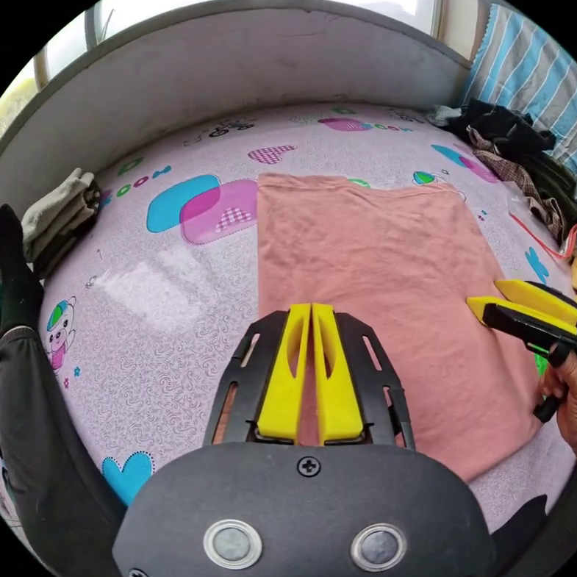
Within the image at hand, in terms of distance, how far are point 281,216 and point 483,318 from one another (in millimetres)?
240

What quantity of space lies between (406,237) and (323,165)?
0.601 ft

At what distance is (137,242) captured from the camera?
0.240m

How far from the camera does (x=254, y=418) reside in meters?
0.061

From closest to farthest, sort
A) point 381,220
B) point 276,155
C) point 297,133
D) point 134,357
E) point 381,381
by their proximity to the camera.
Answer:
point 381,381, point 134,357, point 381,220, point 276,155, point 297,133

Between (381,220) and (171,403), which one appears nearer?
(171,403)

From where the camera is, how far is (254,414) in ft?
0.205

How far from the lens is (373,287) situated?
0.178 m

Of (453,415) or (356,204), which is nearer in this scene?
(453,415)

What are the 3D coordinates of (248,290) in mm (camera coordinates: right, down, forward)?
(-37, 2, 189)

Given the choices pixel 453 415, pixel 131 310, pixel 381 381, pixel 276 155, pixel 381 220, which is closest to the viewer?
pixel 381 381

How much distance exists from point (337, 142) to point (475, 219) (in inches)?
11.47

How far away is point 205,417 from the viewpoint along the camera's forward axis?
5.31 inches

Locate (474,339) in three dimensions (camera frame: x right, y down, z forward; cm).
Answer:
(17.9, 4.4, 14.3)

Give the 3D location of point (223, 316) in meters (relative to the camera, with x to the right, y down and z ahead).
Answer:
(-0.058, 0.024, 0.178)

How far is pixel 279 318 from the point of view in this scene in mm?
108

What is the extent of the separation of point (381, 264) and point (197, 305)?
0.182m

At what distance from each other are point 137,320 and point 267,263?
0.149 m

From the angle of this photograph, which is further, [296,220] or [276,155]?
[276,155]

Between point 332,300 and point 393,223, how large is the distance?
5.31 inches

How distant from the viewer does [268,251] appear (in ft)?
0.660

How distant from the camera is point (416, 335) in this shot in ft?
0.501

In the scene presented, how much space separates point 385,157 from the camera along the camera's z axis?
0.322 metres
